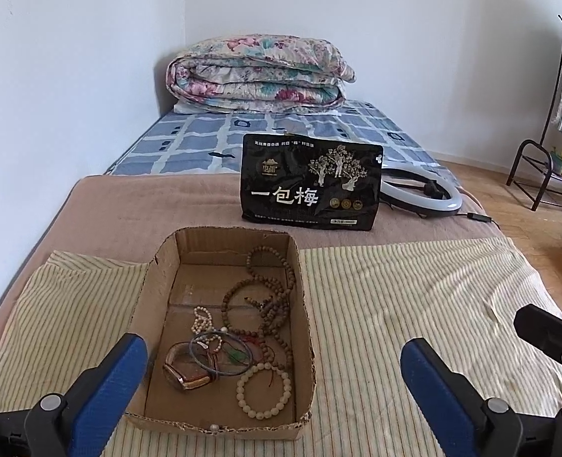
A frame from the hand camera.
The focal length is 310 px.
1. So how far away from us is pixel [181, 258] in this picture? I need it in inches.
I'd estimate 16.6 inches.
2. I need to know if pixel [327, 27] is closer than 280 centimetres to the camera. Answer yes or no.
yes
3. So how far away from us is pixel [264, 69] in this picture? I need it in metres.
Looks like 1.083 metres.
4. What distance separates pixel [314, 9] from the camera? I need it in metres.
It's about 1.316 metres away.
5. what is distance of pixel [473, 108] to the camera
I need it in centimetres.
Close to 162.4 centimetres.
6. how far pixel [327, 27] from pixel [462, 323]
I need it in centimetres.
About 157.2 centimetres, straight-line.
